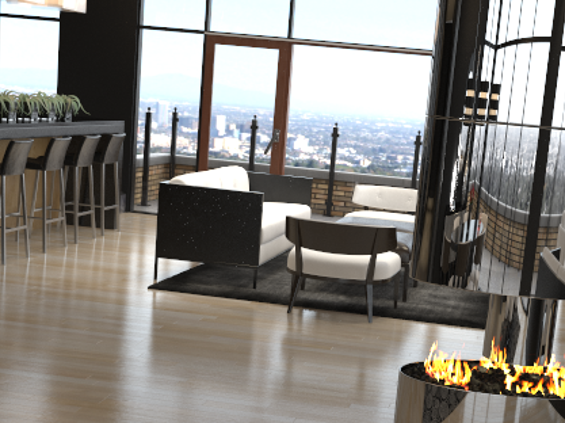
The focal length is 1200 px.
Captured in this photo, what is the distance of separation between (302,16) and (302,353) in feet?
22.0

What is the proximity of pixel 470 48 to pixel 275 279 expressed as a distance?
5614mm

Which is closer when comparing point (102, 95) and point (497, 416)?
point (497, 416)

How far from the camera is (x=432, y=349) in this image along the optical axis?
4.50 metres

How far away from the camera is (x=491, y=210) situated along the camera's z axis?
4.19m

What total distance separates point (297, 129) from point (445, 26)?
10834 millimetres

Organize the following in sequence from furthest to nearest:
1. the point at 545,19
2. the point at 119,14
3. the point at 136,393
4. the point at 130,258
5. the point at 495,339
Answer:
the point at 119,14 > the point at 130,258 > the point at 136,393 > the point at 495,339 > the point at 545,19

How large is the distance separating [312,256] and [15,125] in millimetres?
2808

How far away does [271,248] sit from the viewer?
955 cm

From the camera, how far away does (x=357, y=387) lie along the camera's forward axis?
6.38 meters

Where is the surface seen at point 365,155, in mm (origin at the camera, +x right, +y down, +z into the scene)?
(1027, -683, 14957)

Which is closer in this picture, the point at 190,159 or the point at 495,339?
the point at 495,339

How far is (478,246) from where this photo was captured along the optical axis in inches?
166

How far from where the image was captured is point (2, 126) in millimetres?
9395

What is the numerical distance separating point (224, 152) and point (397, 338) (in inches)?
233

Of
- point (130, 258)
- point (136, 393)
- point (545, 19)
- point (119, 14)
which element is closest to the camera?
point (545, 19)

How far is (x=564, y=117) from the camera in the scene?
4.13 meters

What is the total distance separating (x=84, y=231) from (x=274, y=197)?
200 cm

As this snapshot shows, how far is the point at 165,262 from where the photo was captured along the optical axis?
10.2m

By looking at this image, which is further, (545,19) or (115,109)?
(115,109)

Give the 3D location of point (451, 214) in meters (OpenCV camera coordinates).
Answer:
(0.60, 0.01, 4.26)

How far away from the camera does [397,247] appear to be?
9.09 meters

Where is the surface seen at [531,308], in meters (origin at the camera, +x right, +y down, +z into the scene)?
(0.92, 0.36, 4.37)
